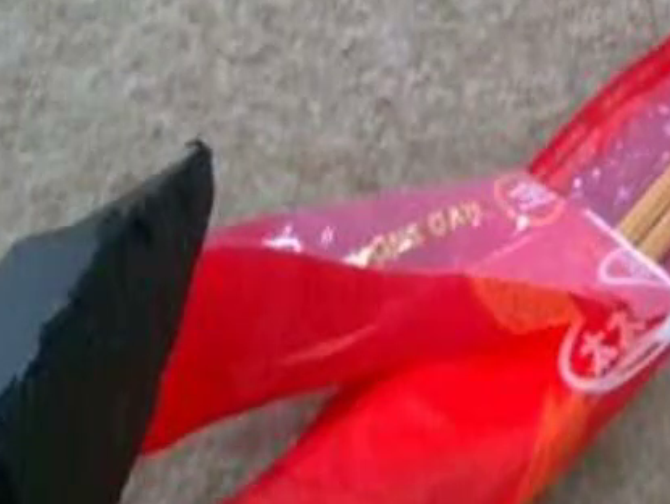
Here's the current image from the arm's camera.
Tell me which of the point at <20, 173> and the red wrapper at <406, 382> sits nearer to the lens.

red wrapper at <406, 382>

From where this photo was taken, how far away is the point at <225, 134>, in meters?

0.224

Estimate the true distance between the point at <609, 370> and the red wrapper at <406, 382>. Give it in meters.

0.042

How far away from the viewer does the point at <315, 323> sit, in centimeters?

16.0

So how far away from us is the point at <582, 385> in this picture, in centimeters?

15.2

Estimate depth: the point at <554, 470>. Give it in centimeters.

14.9

